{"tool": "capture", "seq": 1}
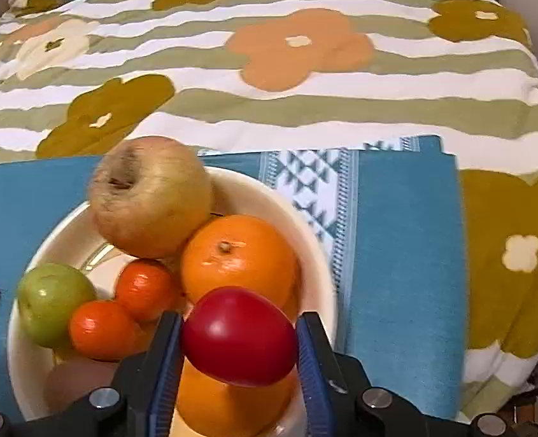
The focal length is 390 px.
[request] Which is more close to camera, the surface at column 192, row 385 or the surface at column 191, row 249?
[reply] The surface at column 192, row 385.
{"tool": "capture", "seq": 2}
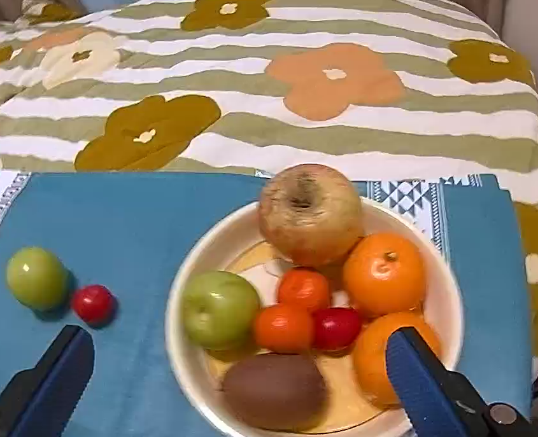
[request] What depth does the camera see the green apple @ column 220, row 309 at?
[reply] 9.2 inches.
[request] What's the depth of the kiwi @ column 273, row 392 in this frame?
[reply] 8.3 inches.
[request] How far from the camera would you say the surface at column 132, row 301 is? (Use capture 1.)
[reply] 8.0 inches.
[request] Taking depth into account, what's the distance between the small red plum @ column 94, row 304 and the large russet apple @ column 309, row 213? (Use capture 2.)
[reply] 7.0 inches.
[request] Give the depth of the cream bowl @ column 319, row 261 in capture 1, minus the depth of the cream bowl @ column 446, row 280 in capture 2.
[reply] -2.0 inches.
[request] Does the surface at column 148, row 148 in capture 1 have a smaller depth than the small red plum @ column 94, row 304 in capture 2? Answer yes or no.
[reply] Yes.
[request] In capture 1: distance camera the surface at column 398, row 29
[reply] 26.9 inches.
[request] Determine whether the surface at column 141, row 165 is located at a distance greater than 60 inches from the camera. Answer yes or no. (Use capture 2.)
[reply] No.
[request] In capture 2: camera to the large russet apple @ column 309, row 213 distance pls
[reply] 9.7 inches.
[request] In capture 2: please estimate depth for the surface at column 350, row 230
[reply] 9.8 inches.
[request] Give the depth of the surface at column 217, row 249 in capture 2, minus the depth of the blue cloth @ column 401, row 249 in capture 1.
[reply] 2.6 inches.
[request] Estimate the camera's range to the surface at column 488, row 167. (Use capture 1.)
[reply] 18.2 inches.
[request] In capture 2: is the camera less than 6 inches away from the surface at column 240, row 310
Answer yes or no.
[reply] No.
